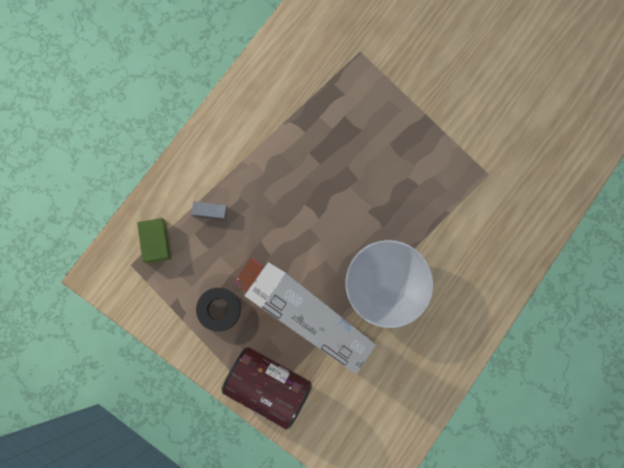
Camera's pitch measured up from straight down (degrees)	9
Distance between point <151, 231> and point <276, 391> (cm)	29.9
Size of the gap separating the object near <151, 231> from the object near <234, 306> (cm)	7.4
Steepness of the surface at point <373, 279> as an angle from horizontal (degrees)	0
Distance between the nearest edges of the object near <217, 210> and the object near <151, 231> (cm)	4.2
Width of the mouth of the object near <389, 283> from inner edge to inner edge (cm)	12.1
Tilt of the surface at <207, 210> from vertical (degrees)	90
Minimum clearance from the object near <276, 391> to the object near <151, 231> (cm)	17.5
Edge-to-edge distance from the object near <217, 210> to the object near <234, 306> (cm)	10.3
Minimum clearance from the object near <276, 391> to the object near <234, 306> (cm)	3.9
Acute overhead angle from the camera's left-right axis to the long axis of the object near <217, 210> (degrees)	7
